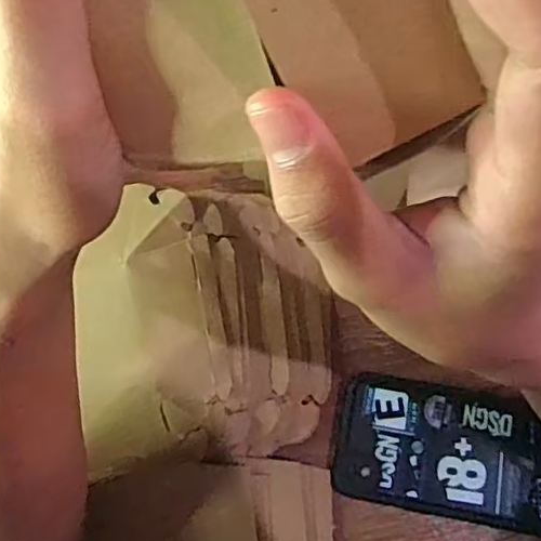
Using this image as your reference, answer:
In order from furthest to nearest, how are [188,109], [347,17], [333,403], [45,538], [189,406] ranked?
1. [333,403]
2. [189,406]
3. [45,538]
4. [188,109]
5. [347,17]

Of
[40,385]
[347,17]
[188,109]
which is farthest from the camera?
[40,385]

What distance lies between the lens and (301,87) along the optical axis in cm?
13.0

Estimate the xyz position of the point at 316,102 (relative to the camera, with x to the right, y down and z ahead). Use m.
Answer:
(0.010, -0.035, 0.133)

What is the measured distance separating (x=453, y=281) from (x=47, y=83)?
0.338 ft

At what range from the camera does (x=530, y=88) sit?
0.106 meters

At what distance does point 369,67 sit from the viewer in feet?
0.426

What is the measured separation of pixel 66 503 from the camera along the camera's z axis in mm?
314

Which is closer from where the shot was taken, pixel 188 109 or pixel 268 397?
pixel 188 109

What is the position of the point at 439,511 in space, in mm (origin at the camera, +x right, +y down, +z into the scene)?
(100, 142, 377)

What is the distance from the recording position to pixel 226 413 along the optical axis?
37.3 centimetres

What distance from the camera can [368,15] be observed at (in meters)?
0.122

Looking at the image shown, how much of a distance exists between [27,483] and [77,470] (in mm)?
40

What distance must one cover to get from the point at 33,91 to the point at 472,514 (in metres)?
0.345

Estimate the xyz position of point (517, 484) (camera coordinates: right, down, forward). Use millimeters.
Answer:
(146, 126, 376)

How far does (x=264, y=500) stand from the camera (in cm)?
37.4

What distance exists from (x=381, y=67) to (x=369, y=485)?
311mm

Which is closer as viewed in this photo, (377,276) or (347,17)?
(347,17)

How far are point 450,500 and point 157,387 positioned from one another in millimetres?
184

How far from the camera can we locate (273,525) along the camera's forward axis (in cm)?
37.1

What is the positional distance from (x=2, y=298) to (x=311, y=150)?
0.107 m

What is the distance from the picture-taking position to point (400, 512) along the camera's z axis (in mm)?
389

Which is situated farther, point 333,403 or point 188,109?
point 333,403
